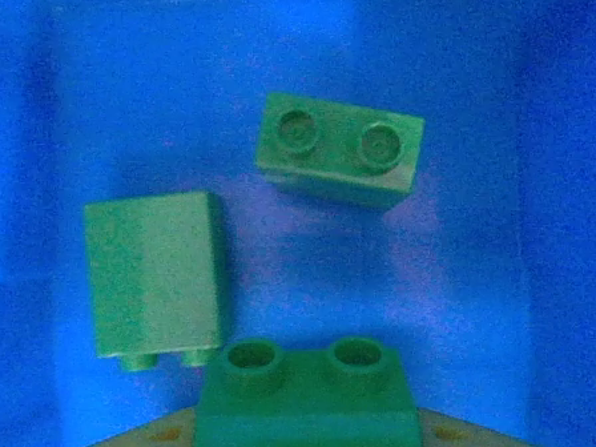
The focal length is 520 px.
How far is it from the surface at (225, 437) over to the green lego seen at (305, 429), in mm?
11 millimeters
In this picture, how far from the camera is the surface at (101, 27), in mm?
142 millimeters
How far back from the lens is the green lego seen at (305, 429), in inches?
2.8 inches
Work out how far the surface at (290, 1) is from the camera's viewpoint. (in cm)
14.0 centimeters
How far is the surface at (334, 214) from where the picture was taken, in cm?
13.8 centimeters
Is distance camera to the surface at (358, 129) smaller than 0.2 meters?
yes
